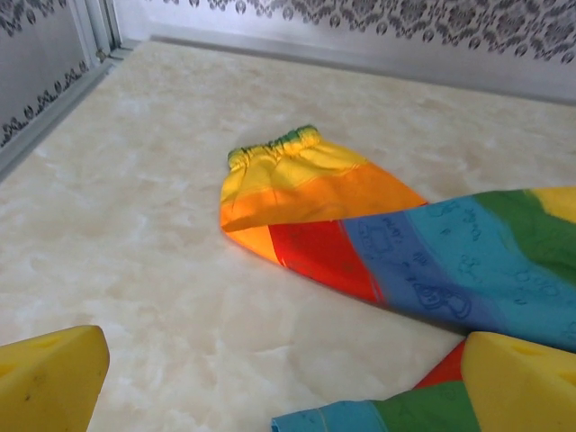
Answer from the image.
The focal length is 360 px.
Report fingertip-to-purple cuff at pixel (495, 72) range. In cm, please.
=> purple cuff not visible
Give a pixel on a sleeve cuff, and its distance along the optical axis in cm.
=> (274, 148), 30 cm
